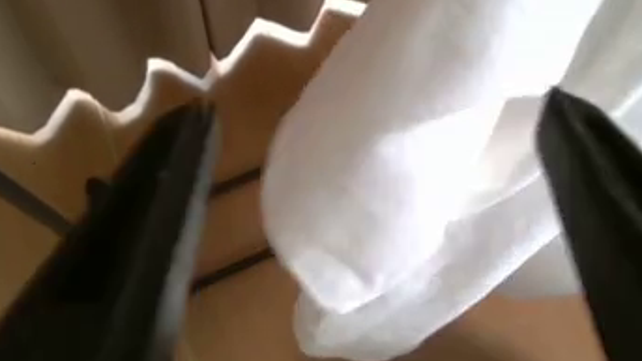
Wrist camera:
Estimate how far the point at (131, 66) lies from the point at (453, 345) in the physical scene. Report lengths in millimetres.

822

What distance separates the point at (171, 4) from the camera? Report lengths in millimetres.

1010

What depth would a depth sensor at the camera report for the point at (131, 66)? Report lengths in millimetres.

1152

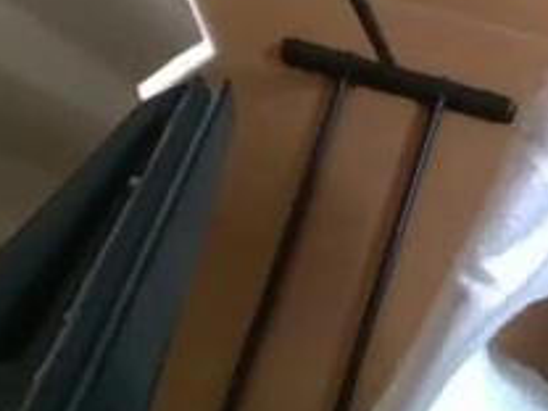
Estimate how far the point at (499, 59) lies from the point at (364, 159) in the physical scene. Report lengths in millimetres.

274

What distance separates the point at (296, 288) from the camera? Report lengths in millimetres.

1356

What depth would a depth sensor at the camera report for the point at (343, 119)? Report lengths in millimetres.

1392

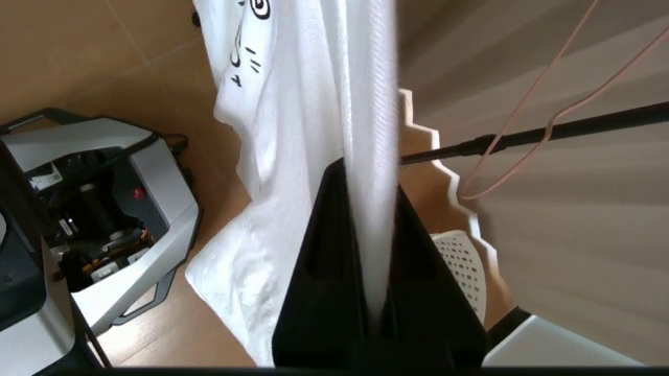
Estimate how far the point at (177, 276) lies from the point at (662, 62) in the physical scene. Report lengths in millimetres.

1371

What distance separates the point at (177, 276) from the camera? Report lengths in millimetres.

1182

What depth would a depth sensor at the camera report for the point at (662, 62)? Report lengths in millimetres.

546

